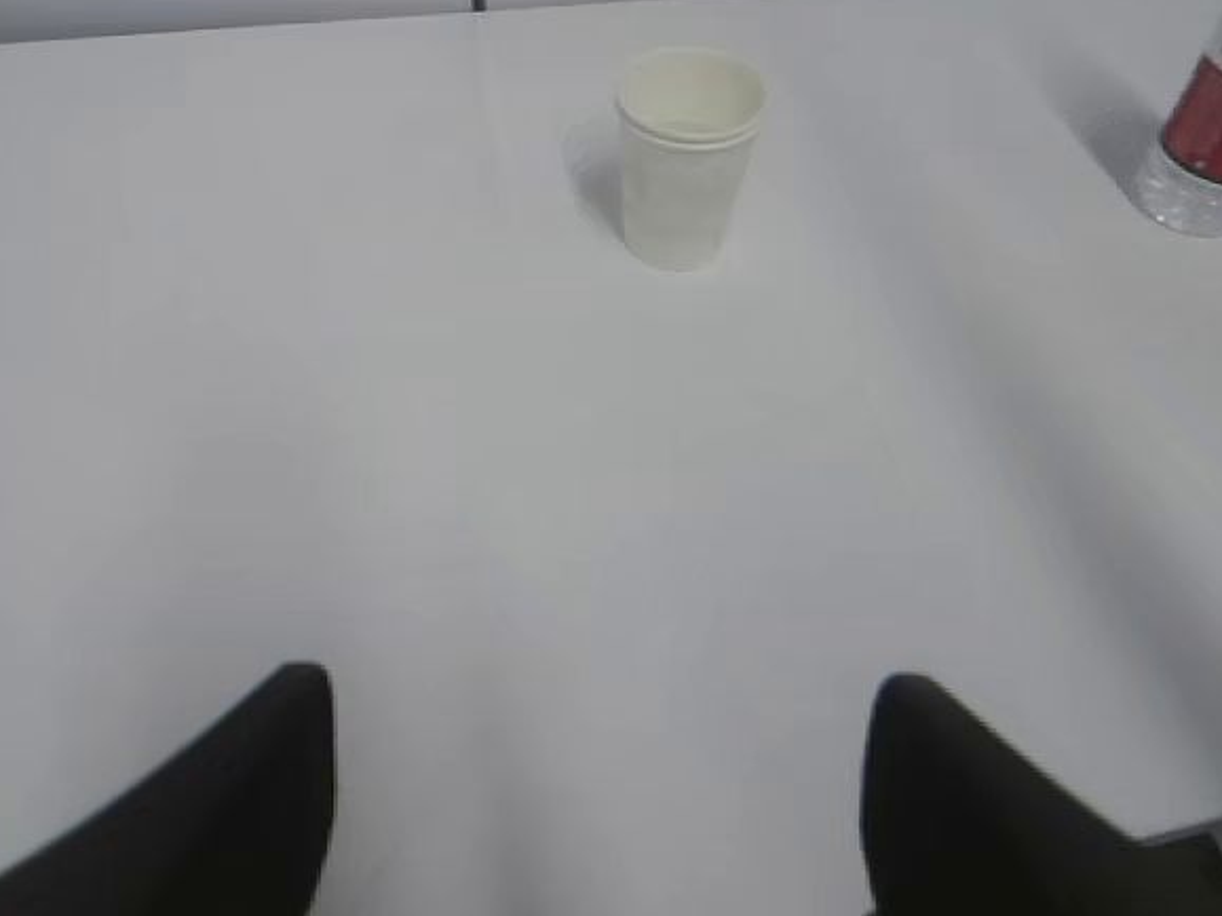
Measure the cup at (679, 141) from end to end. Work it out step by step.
Physical span ≈ 10.1 cm
Opposite edges: (646, 259), (705, 50)
Span in pixels = √((705 − 646)² + (259 − 50)²) = 217 px
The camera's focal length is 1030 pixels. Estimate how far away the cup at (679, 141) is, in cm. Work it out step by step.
Depth = focal length × physical span / span in pixels = 1030 × 10.1 / 217 = 47.9 cm
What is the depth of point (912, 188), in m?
0.565
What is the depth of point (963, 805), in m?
0.096
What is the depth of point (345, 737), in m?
0.350
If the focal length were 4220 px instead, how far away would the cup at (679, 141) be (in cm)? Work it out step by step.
Depth = focal length × physical span / span in pixels = 4220 × 10.1 / 217 = 196.4 cm
